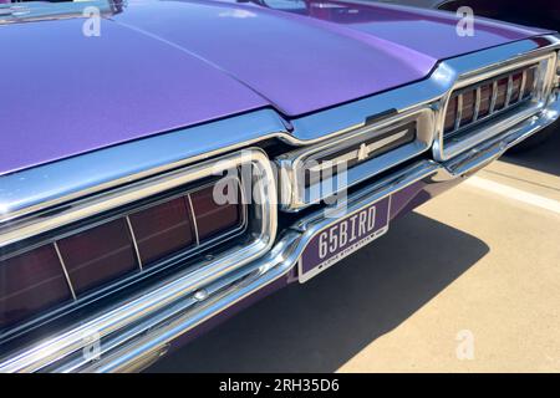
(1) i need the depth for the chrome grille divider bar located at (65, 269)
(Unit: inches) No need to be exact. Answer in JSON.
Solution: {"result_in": 52}
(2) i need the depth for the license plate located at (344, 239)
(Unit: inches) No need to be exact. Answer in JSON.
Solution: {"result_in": 66}
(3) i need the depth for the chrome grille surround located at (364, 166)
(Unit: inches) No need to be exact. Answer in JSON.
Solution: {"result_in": 67}
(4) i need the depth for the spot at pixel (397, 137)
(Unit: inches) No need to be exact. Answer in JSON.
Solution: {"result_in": 70}
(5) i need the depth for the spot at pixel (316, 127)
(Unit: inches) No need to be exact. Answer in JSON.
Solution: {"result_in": 60}
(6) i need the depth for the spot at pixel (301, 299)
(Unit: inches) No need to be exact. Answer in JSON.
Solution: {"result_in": 82}
